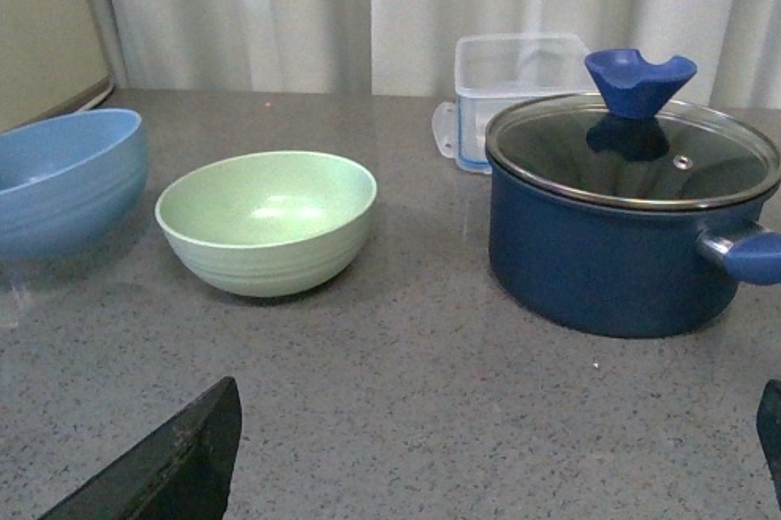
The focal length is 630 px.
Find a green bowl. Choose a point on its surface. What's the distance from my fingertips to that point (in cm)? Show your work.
Where the fingertips would meet: pixel (484, 395), depth ≈ 10.0 cm
Green bowl: pixel (267, 223), depth ≈ 44.8 cm
Forward = object depth - fingertip depth = 44.8 - 10.0 = 34.8 cm
Right of the fingertips ≈ -12.7 cm
Down from the fingertips ≈ -4.4 cm
Distance = sqrt(forward^2 + right^2 + down^2) = sqrt(34.8^2 + (-12.7)^2 + (-4.4)^2) = 37.3 cm
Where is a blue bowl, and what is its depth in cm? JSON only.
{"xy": [52, 182], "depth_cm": 34.6}
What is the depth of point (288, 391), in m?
0.32
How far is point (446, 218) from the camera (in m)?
0.49
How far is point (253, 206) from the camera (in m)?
0.45
